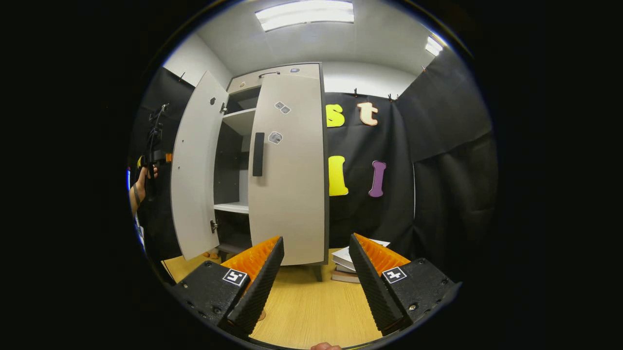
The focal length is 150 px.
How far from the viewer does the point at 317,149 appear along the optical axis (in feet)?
1.364

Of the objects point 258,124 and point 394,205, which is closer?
point 258,124

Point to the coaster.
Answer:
(262,316)

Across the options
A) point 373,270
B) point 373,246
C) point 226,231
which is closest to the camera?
point 373,270

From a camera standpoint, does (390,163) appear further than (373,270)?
Yes

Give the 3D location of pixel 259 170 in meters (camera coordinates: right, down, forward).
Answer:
(-0.138, -0.047, 0.369)

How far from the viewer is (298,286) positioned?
1.374 feet

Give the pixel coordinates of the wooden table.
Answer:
[311, 306]

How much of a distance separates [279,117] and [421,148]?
1018 mm

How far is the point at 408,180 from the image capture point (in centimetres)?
100.9

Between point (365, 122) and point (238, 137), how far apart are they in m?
0.943

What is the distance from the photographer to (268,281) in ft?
0.285

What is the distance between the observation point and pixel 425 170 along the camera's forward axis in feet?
2.692

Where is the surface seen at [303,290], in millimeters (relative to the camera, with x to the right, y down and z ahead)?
(-28, 423, 389)

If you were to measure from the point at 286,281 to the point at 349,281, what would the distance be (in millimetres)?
243

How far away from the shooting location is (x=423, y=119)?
696 mm

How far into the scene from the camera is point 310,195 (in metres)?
0.404

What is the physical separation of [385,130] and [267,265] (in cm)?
127.9

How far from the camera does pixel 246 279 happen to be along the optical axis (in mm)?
65
